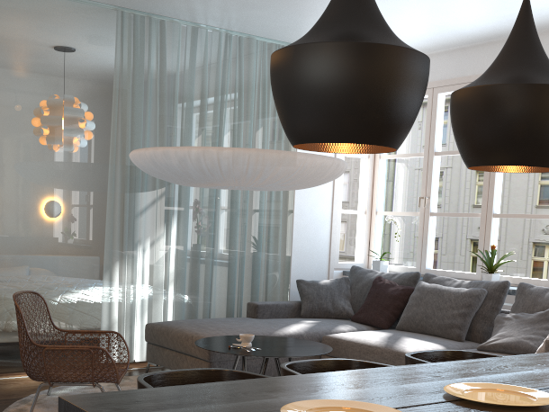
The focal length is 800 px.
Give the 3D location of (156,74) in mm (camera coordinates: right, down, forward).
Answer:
(-928, -1017, 6420)

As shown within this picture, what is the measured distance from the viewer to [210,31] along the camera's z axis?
264 inches

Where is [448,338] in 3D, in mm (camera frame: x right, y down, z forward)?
(1272, 966, 5760)

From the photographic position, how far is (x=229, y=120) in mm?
6829

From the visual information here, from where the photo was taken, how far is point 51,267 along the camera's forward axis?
19.3 ft

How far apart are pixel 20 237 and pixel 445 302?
10.4 feet

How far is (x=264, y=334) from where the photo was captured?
5.70 meters

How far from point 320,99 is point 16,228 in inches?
168

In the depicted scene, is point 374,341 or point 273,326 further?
point 273,326

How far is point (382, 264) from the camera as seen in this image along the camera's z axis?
7.32 m

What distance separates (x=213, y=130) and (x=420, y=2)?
6.37 ft

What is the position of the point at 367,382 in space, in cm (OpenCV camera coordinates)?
(32, 61, 270)

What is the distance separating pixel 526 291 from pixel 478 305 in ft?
1.18

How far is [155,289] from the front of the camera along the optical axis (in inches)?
252

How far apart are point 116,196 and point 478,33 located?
3135mm

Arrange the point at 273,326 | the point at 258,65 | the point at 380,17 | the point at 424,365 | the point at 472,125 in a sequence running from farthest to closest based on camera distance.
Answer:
the point at 258,65 → the point at 273,326 → the point at 424,365 → the point at 472,125 → the point at 380,17

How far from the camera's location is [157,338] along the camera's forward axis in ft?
19.5

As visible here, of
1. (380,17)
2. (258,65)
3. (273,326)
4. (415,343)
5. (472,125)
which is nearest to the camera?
(380,17)

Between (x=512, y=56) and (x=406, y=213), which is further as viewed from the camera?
(x=406, y=213)

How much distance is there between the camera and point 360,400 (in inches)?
94.4

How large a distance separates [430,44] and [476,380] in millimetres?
4669

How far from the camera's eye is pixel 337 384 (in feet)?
8.66

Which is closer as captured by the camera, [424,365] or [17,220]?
[424,365]
